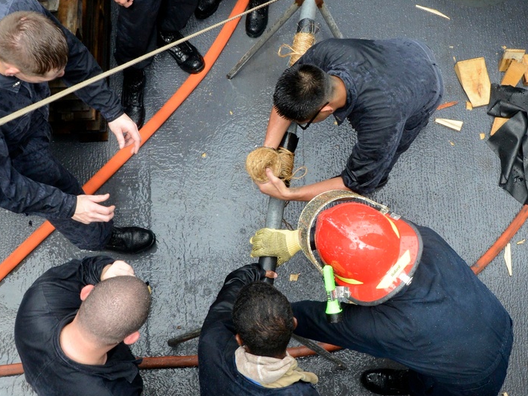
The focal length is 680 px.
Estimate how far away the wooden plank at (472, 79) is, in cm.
471.9
